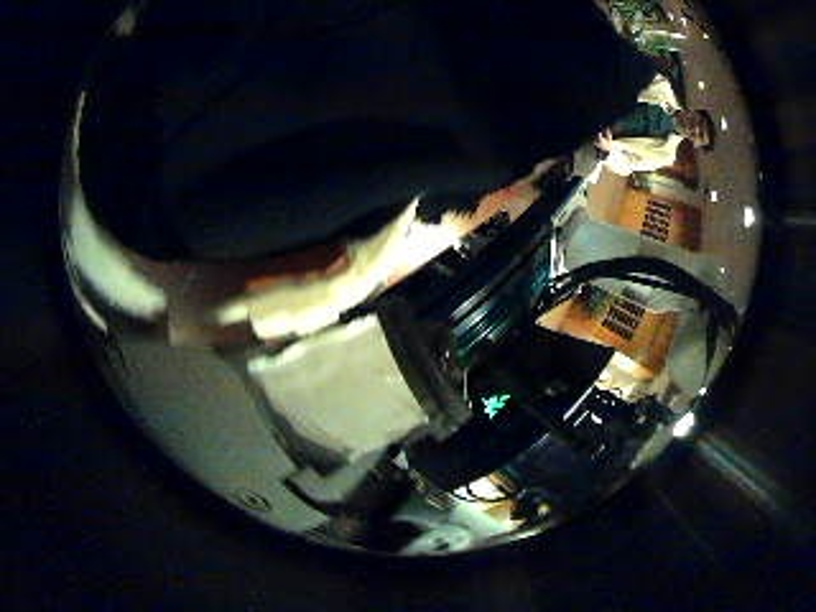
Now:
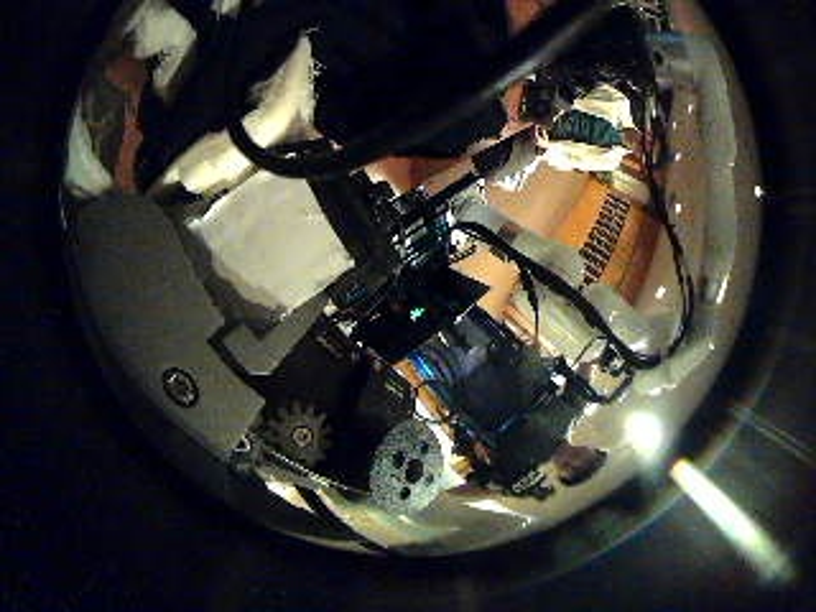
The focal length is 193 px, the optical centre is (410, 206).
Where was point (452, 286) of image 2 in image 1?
[551, 357]
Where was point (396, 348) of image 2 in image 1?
[466, 464]
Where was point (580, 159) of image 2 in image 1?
[639, 157]
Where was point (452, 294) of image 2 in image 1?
[553, 372]
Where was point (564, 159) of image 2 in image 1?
[625, 160]
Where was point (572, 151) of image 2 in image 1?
[631, 148]
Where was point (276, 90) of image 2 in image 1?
moved
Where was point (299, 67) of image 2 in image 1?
moved
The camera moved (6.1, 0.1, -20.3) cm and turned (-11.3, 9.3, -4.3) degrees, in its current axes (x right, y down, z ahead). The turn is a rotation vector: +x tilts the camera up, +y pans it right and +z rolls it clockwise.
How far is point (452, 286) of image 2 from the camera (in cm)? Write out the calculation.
In image 1: (551, 357)
Lens distortion: too large to triangulate
Estimated depth ≈ 51.0 cm
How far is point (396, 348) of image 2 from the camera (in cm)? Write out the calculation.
In image 1: (466, 464)
Lens distortion: too large to triangulate
Estimated depth ≈ 38.6 cm
